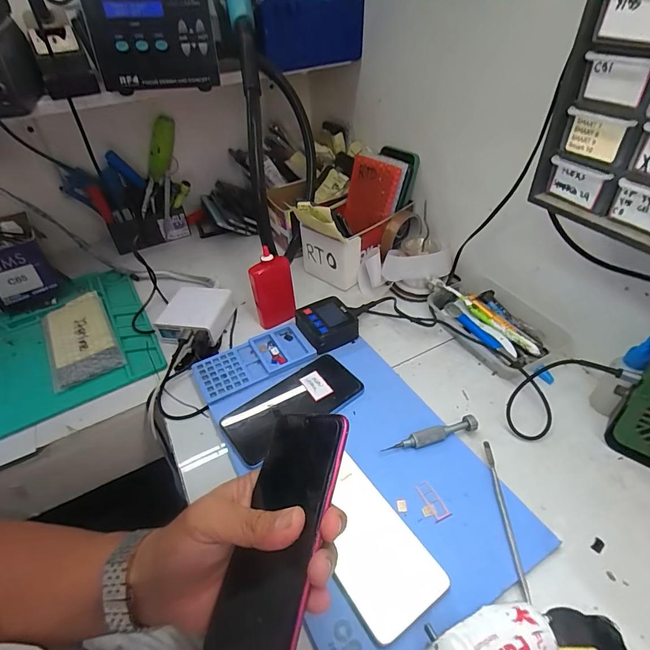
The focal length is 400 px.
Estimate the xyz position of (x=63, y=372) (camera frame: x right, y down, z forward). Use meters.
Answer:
(-0.346, 0.063, 0.523)

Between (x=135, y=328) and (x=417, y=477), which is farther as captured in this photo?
(x=135, y=328)

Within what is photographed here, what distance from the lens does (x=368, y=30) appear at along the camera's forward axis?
592 mm

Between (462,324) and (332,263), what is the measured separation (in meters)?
0.22

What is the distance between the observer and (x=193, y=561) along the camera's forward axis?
0.24 m

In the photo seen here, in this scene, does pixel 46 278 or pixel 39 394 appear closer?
pixel 39 394

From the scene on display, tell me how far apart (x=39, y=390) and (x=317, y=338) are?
36.7 cm

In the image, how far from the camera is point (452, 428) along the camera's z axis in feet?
1.42

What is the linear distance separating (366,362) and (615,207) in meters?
0.31

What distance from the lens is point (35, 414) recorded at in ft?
1.61

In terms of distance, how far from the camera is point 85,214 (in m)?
0.77

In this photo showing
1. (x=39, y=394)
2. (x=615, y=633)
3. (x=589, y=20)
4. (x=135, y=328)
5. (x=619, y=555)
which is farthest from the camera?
(x=135, y=328)

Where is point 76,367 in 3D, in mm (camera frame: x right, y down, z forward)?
(-330, 57, 526)

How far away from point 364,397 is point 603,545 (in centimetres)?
25.9

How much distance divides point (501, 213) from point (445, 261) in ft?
0.32

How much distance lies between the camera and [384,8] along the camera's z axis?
1.785 ft

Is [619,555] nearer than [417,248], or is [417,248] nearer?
[619,555]

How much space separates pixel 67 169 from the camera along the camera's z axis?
2.305 feet

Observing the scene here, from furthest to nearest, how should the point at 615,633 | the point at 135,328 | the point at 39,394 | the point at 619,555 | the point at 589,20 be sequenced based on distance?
the point at 135,328 > the point at 39,394 > the point at 619,555 > the point at 615,633 > the point at 589,20

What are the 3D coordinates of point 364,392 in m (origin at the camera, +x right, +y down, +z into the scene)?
(0.048, 0.081, 0.477)

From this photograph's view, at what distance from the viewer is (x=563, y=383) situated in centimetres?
48.6

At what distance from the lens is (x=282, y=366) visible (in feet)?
1.65
